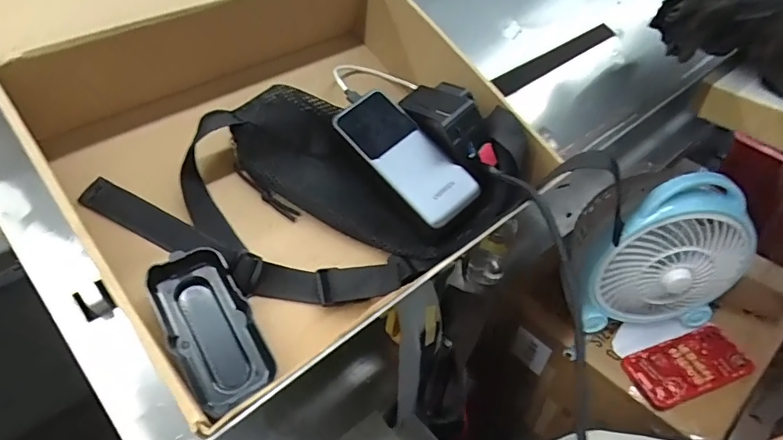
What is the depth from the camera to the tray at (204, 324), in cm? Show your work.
Edges: (178, 257), (242, 401)
True size across the line of sight: about 10.6 cm
Size in pixels = sqrt((242 - 178)^2 + (401 - 257)^2) = 158 px
Focal length: about 470 px
Distance from the camera = focal length * true size / size in pixels = 470 * 10.6 / 158 = 31.5 cm
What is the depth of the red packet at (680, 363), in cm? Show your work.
Edges: (635, 387), (735, 345)
True size across the line of sight: about 14.5 cm
Size in pixels = sqrt((735 - 635)^2 + (387 - 345)^2) = 108 px
Distance from the camera = focal length * true size / size in pixels = 470 * 14.5 / 108 = 63.1 cm
